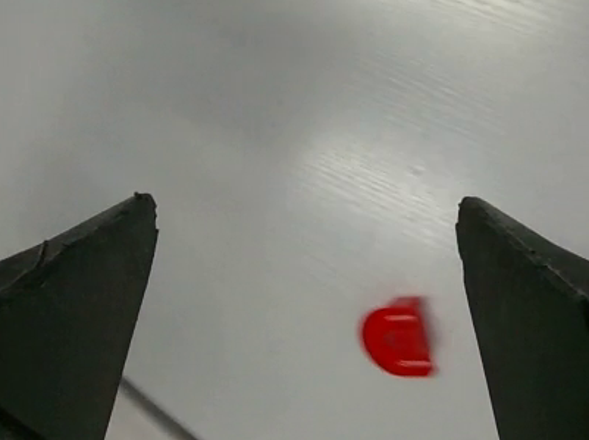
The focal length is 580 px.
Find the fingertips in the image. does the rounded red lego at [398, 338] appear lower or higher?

The rounded red lego at [398, 338] is lower in the image.

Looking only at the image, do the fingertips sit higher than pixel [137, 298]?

Yes.

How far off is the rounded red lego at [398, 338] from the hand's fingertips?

It measures 23.1 centimeters.

